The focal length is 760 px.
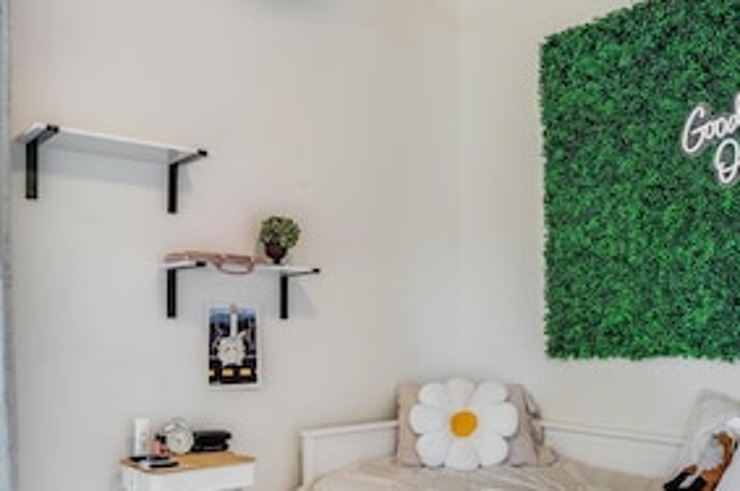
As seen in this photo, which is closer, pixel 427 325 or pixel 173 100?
pixel 173 100

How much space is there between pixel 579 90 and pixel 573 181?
385 mm

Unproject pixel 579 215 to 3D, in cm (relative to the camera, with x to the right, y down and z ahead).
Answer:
(90, -12, 320)

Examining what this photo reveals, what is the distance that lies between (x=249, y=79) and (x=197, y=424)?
1.38 m

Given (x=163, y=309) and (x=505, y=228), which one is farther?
(x=505, y=228)

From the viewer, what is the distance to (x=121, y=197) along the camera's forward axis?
282 centimetres

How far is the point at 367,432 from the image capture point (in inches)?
127

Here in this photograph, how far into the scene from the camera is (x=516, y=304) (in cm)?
349

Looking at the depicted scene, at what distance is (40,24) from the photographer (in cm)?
272

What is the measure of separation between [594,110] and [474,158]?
745mm

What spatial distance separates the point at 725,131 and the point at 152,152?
2.04m

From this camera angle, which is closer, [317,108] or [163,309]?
[163,309]

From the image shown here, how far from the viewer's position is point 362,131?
11.6ft

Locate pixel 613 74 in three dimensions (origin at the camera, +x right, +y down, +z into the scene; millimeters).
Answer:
(1005, -690, 3120)

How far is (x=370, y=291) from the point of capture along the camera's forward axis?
11.4ft

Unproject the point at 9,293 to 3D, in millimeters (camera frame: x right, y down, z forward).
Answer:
(-1087, 160, 2432)

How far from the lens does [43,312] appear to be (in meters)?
2.63

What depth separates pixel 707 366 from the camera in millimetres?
2702

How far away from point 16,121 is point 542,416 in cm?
232

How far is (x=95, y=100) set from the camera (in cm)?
281

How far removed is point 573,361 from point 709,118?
112cm
